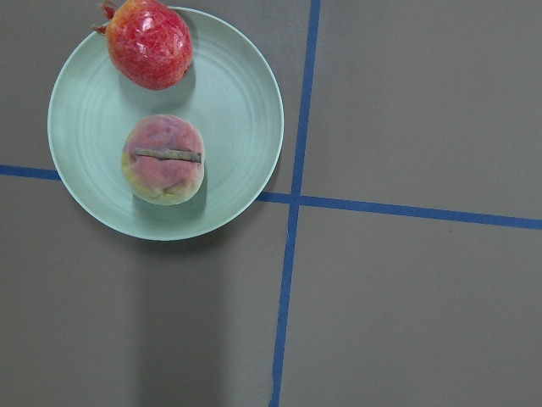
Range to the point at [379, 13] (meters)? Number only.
0.419
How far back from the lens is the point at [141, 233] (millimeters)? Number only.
383
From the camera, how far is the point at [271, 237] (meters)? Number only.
0.409
